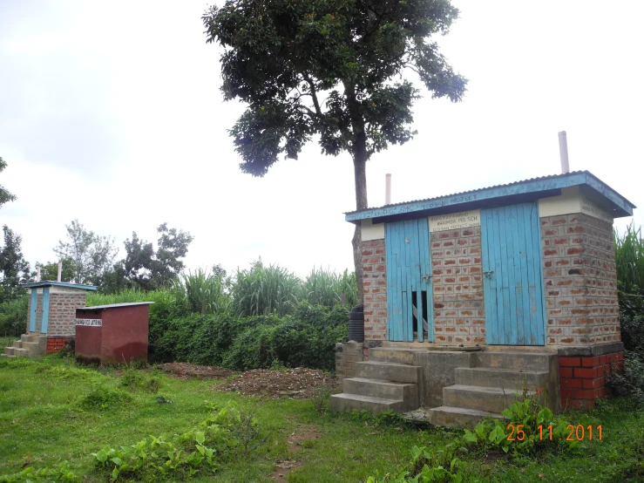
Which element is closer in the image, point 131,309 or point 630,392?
point 630,392

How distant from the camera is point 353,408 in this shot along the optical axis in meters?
6.69

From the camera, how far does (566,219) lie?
20.5 feet

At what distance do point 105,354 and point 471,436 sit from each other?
1061 cm

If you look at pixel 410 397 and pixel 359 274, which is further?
pixel 359 274

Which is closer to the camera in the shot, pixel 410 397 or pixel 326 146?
pixel 410 397

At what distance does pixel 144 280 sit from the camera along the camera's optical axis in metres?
32.2

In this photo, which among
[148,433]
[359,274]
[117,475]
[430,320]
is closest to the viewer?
[117,475]

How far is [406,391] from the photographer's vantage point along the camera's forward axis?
657 centimetres

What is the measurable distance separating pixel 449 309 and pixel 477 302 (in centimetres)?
42

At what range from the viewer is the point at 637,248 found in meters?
9.20

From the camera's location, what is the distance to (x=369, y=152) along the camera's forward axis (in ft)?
41.4

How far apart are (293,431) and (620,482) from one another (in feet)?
11.7

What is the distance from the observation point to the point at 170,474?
4520mm

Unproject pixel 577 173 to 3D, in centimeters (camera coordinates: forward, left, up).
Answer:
(599, -308, 82)

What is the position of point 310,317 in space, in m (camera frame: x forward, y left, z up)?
(11.59, 0.26, -1.78)

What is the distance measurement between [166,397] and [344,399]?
10.4 ft

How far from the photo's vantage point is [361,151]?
39.9ft

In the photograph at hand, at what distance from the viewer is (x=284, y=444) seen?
551 cm

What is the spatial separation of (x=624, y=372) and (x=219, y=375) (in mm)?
7943

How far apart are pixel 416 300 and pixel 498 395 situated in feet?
7.27

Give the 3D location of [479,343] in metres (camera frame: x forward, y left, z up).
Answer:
(6.83, -2.17, -1.41)

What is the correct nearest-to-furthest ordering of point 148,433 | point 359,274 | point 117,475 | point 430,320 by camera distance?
point 117,475
point 148,433
point 430,320
point 359,274
